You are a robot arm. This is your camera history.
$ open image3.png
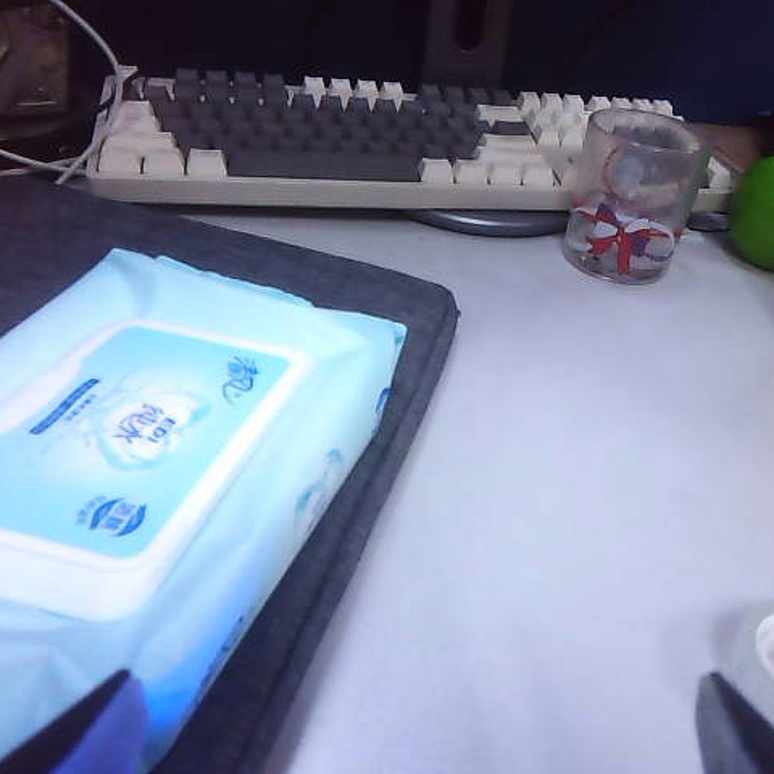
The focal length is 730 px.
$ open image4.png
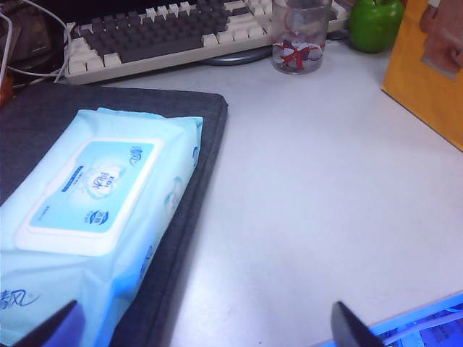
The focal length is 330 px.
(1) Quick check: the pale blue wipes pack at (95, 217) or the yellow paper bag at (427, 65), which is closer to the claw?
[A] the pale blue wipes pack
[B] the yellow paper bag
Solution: A
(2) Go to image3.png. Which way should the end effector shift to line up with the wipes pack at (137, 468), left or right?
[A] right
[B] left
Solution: B
